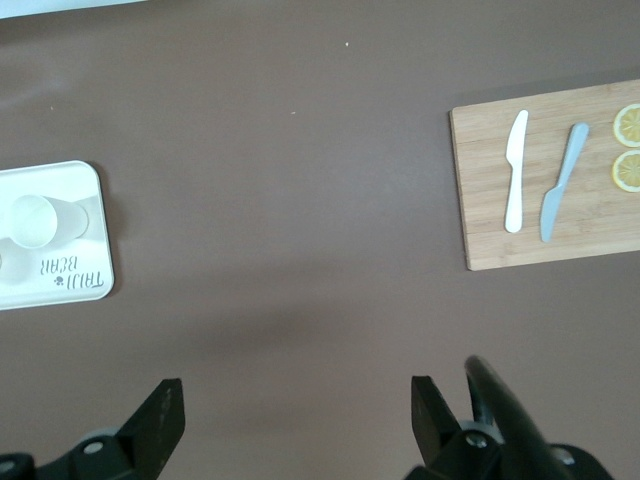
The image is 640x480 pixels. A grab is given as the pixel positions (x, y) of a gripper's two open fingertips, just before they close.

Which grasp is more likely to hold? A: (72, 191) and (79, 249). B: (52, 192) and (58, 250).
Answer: B

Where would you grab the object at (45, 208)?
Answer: [[44, 192], [49, 251]]

